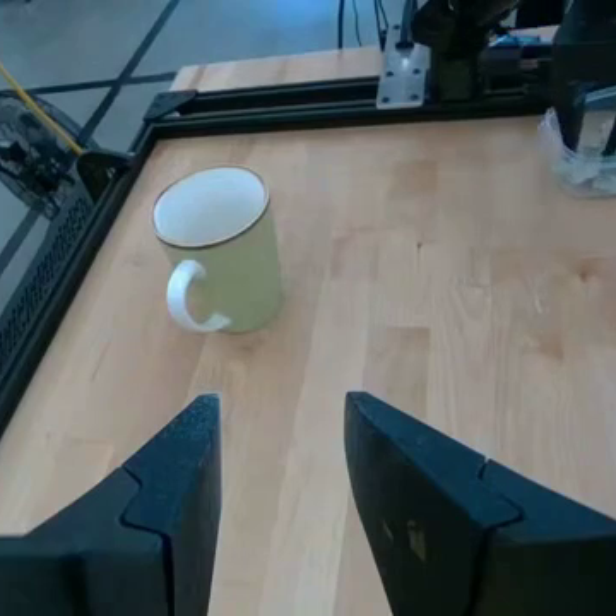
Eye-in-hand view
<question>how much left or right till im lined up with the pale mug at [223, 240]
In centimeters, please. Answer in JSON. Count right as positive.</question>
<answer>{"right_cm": -1.4}</answer>
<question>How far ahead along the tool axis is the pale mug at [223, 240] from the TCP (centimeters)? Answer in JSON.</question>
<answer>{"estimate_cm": 29.5}</answer>
